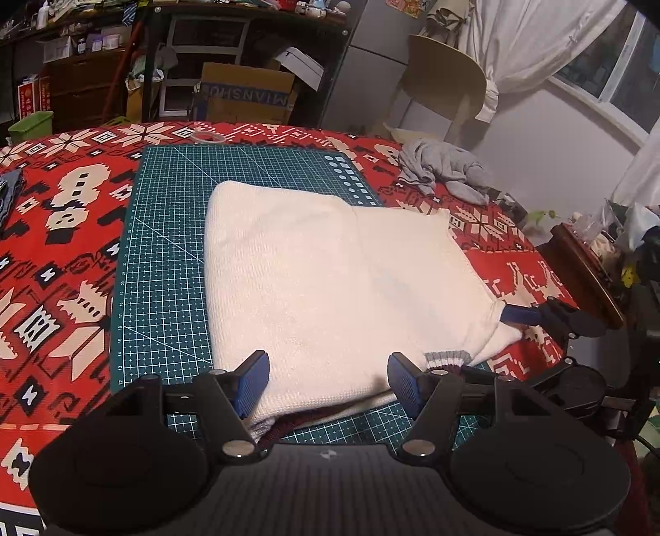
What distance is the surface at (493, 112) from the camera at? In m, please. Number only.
1.117
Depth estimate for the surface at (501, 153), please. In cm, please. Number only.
119.8
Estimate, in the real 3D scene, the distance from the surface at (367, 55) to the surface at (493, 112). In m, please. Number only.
0.708
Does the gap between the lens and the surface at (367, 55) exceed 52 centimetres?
yes
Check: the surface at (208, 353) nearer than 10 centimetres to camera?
no
